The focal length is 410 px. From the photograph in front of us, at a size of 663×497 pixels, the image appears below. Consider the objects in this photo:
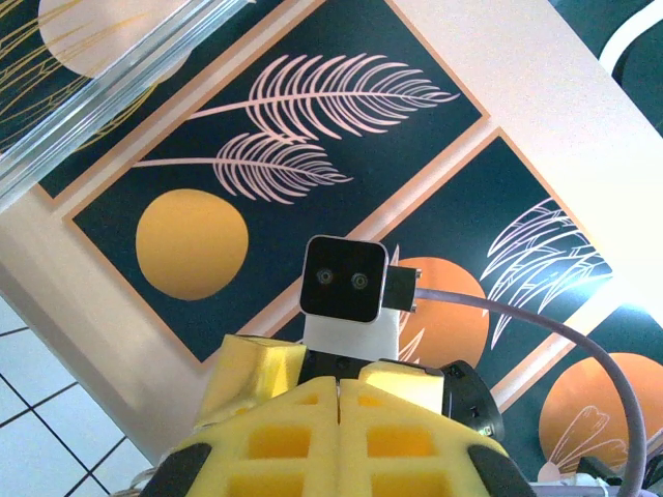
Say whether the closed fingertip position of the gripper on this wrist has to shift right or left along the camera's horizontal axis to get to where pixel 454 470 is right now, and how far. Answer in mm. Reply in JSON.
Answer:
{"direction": "right", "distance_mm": 16}

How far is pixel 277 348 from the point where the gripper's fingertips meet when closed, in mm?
39

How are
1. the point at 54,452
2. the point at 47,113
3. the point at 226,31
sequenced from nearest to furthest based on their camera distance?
the point at 54,452, the point at 47,113, the point at 226,31

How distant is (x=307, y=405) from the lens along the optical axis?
78 mm

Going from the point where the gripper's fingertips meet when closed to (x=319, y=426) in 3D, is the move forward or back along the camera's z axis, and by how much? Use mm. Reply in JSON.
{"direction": "back", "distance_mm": 24}

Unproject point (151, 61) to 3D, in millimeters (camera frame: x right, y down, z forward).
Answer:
(-275, -293, 628)

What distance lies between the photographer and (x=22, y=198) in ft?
2.100

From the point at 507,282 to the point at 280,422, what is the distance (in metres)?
0.677

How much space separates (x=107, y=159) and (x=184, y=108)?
0.148 metres

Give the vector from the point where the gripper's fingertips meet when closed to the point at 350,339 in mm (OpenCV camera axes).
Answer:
(9, 10, 112)

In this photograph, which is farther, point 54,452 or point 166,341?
point 166,341

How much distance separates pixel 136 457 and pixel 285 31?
669mm

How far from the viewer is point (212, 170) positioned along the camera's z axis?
2.146 feet

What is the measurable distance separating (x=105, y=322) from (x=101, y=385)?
0.097 meters

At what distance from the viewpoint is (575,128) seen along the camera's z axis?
0.677 meters

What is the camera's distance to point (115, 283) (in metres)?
0.648

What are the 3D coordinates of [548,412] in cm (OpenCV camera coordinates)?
(37.0, 27.3, 68.6)

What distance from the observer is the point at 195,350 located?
655 mm

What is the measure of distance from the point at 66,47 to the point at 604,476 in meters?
0.759

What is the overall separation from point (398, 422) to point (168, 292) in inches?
25.25

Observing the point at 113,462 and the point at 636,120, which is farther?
the point at 636,120

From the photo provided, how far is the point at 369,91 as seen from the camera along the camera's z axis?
2.175 feet

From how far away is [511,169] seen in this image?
67.4 cm

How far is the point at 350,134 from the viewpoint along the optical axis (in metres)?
0.662

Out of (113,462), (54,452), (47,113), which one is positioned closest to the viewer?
(54,452)

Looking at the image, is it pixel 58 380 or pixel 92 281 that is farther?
pixel 92 281

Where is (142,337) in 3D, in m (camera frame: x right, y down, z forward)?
(-0.298, 0.138, 0.650)
